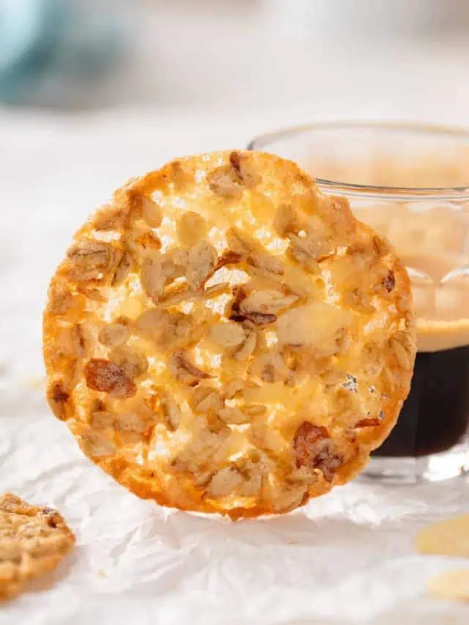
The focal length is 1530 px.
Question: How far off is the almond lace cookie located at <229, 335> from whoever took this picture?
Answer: about 30.1 centimeters

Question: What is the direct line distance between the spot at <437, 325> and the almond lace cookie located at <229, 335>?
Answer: about 4.8 centimeters

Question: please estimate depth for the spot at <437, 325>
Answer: about 32.1 centimeters

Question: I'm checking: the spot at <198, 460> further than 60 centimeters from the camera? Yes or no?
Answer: no

